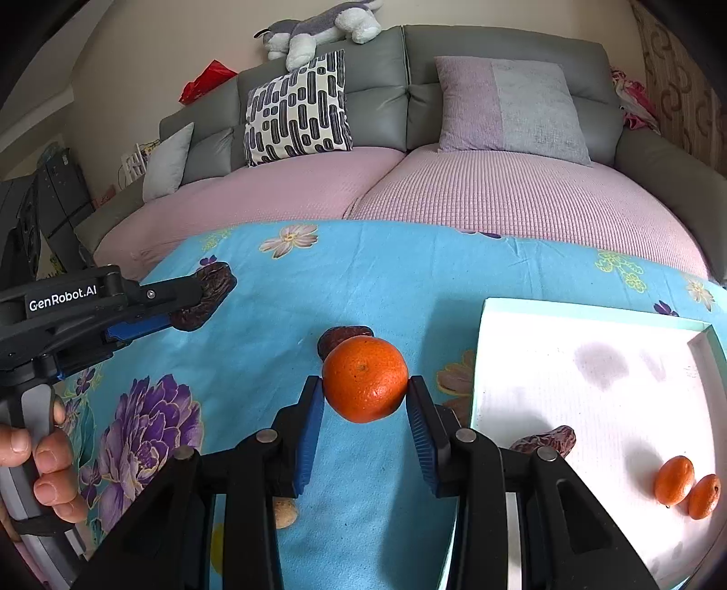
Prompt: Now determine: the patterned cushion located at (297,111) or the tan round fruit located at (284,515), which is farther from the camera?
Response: The patterned cushion.

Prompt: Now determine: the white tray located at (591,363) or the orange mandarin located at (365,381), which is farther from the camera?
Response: The white tray.

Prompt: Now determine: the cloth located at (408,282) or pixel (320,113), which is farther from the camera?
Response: Pixel (320,113).

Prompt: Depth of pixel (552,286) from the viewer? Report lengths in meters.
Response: 0.222 meters.

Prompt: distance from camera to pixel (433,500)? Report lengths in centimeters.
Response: 13.0 centimeters.

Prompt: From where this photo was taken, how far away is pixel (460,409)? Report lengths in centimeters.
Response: 16.9 centimeters.

